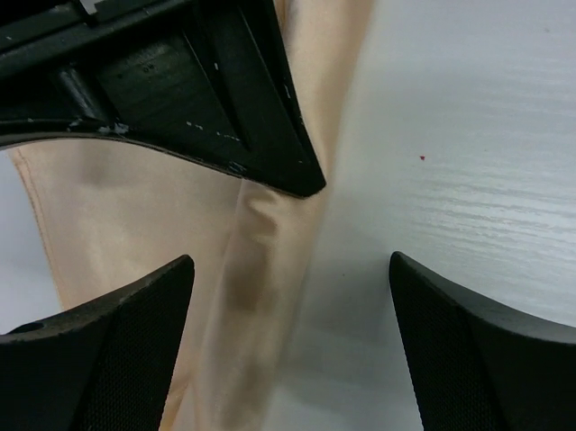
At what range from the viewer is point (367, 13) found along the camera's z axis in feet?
0.56

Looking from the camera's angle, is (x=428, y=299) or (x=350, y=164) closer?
(x=428, y=299)

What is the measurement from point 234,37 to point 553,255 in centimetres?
14.1

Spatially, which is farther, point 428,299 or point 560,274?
point 560,274

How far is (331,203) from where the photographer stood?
0.17 m

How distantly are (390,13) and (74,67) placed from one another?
0.14 metres

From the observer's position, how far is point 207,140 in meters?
0.12

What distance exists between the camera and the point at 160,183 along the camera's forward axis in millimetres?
199

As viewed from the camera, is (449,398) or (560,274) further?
(560,274)

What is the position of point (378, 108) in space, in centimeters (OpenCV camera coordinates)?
(4.2, -5.0, 16.4)

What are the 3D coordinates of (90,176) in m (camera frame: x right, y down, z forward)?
(-0.121, -0.024, 0.216)

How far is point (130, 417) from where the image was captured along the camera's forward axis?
94 millimetres

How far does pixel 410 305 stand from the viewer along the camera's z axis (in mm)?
124

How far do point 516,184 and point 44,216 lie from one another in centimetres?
26.2

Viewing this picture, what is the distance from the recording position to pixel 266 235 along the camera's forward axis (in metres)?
0.16

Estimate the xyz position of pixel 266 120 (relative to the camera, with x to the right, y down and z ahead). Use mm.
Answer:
(-8, -34, 126)

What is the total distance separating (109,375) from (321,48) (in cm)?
14.7

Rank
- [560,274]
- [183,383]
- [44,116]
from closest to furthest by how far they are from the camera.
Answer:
[44,116], [560,274], [183,383]

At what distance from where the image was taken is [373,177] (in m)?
0.16

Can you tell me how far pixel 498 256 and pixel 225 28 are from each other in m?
0.13

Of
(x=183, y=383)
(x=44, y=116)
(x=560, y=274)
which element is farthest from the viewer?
(x=183, y=383)

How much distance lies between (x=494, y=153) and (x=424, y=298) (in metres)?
0.08

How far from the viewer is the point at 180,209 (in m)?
0.19
